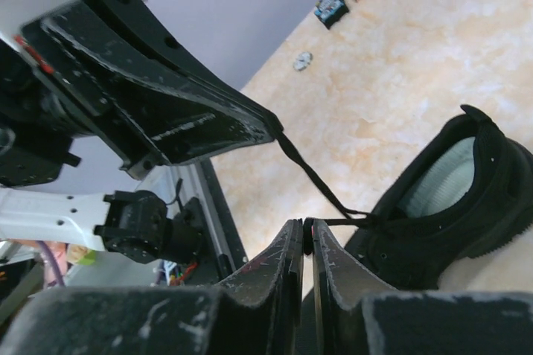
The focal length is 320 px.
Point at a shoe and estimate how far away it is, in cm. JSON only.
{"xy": [460, 201], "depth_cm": 22.9}
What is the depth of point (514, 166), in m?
0.235
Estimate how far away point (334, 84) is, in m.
0.498
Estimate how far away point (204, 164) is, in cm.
64.8
